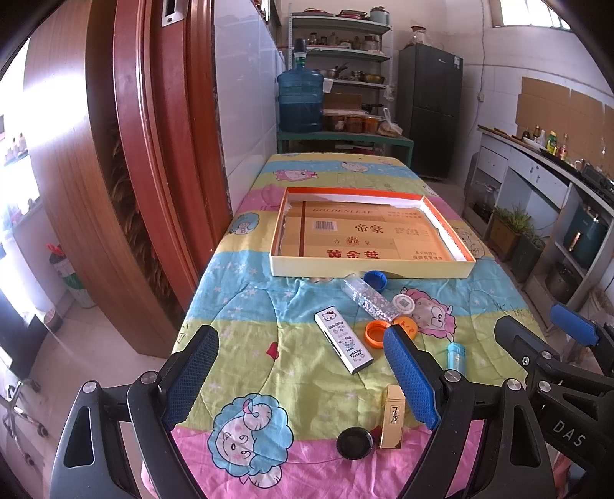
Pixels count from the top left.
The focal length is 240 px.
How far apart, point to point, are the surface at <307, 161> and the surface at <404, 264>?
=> 57.0cm.
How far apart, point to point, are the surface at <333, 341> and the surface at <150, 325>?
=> 59.4cm.
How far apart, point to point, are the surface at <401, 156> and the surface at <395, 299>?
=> 244.5cm.
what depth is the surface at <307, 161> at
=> 73.4cm.
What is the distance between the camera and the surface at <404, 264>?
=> 28.9cm.
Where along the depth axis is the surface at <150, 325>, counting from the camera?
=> 57.0cm.
